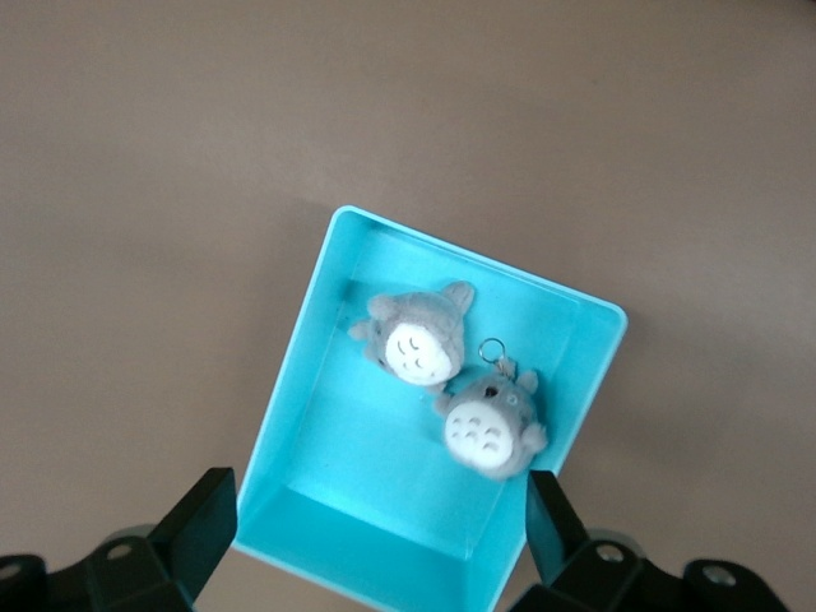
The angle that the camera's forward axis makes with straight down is 10°.
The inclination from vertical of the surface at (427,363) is 65°.
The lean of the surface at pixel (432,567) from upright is 5°.
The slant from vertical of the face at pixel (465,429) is 66°.
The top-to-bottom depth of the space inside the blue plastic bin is 3.8 inches.
